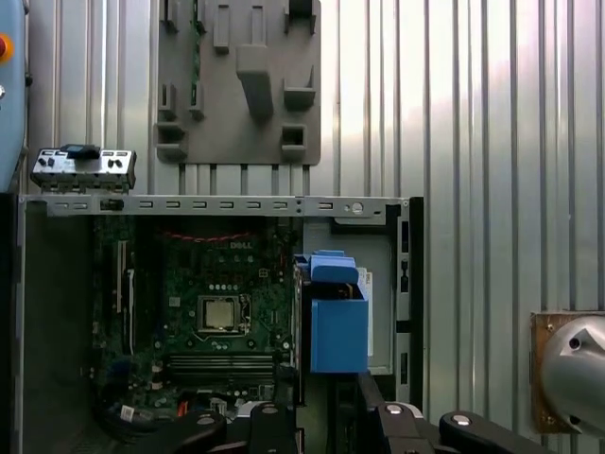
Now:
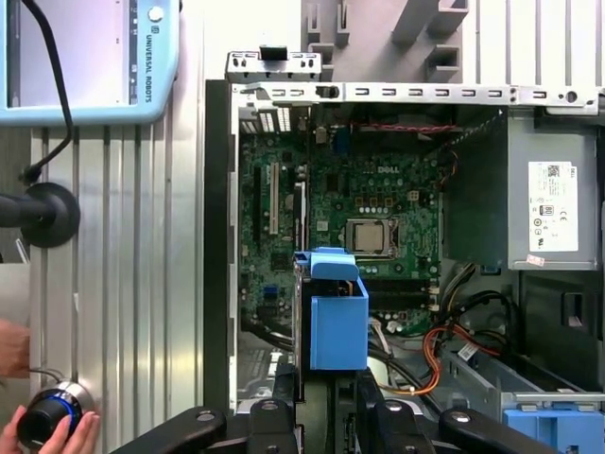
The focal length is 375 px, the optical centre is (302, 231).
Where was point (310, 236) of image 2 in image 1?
[161, 313]
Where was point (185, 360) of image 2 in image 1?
hidden
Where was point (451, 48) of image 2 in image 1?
[297, 127]
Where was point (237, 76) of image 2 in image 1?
[43, 176]
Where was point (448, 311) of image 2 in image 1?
hidden
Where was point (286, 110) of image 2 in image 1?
hidden
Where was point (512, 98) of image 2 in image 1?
[298, 210]
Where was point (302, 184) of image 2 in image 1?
[130, 273]
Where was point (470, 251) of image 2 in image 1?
hidden
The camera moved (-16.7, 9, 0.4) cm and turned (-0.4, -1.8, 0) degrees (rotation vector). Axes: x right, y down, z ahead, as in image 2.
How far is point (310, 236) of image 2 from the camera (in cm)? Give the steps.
In image 1: (161, 313)
Lens distortion: small
Without the rotation = (161, 313) rotated by (0.4, 1.8, 0) degrees = (174, 309)
Disparity in x = 174 - 310 = -136 px
Pixels from centre = 174 - 302 = -128 px
Depth = (focal length · move right - pixels from centre · move ahead) / disparity = (375 · (-16.7) - (-128) · 0.4) / (-136) = (-6262.5 - (-51.2)) / (-136) = -6211.3 / (-136) = 45.7 cm
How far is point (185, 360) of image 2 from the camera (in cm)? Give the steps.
In image 1: hidden, so can't triangulate
Depth by eye ≈ 47.3 cm
